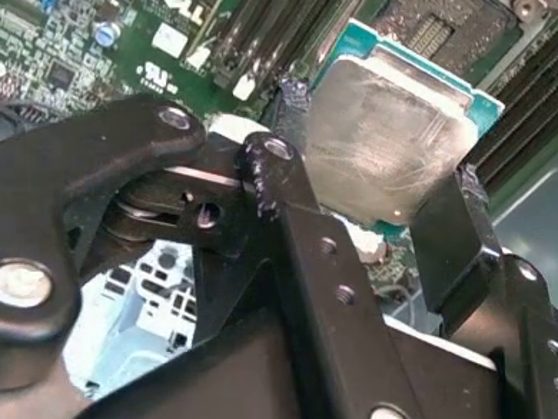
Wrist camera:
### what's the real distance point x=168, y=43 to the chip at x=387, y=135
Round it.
Somewhere around 15 cm.

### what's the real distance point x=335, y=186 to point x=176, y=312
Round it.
Somewhere around 15 cm.

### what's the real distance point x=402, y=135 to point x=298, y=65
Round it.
Somewhere around 13 cm.

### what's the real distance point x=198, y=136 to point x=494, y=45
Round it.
Somewhere around 18 cm.

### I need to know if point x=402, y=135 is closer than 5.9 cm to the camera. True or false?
False

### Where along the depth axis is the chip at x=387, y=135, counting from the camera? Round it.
Close to 14 cm.

